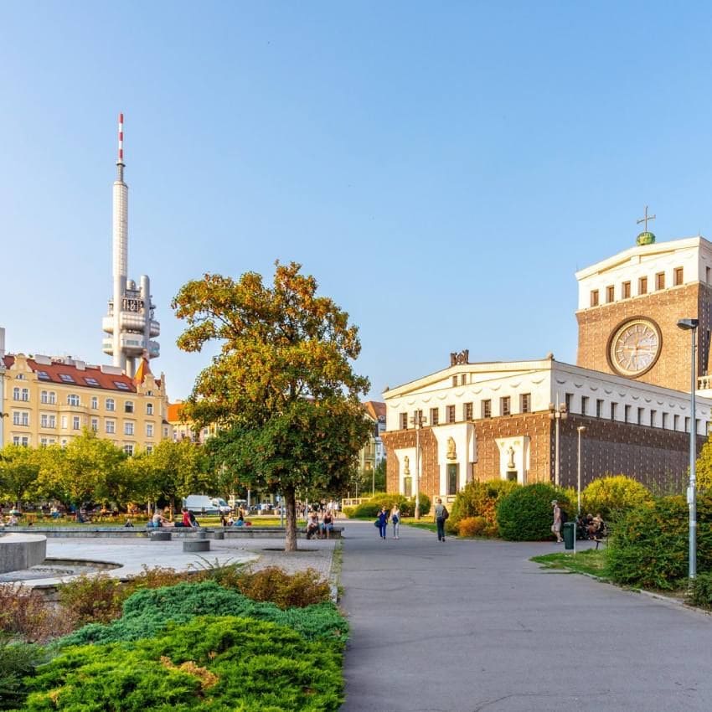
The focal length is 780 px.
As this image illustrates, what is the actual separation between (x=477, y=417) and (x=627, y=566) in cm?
4675

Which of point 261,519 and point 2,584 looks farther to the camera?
point 261,519

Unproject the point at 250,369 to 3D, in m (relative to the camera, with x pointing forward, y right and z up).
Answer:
(24.55, -3.36, -0.44)

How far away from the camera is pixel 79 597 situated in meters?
11.0

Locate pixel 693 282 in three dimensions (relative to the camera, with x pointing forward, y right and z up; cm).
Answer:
(7194, 3129, 680)

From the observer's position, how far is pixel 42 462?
61.1m

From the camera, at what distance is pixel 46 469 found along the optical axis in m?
57.1

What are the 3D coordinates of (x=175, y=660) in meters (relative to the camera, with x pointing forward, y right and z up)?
(7.34, -1.71, -2.89)

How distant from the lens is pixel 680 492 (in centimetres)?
1984

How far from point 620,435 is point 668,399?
30.1ft

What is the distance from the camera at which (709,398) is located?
71.9m

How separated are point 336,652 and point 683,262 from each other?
2846 inches

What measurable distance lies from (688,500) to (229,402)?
14280 millimetres

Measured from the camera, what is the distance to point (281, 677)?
22.9 feet

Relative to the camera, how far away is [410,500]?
218ft

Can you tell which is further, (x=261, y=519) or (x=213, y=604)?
(x=261, y=519)

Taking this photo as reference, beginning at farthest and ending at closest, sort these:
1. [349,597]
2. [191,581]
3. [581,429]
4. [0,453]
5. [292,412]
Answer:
[0,453]
[581,429]
[292,412]
[349,597]
[191,581]

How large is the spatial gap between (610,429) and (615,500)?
20.5m

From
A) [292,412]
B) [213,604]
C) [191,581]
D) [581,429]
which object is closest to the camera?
[213,604]

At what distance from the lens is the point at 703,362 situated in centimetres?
7900

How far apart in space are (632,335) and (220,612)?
75479 millimetres

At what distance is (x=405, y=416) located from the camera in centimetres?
7262

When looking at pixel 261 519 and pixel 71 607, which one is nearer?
pixel 71 607
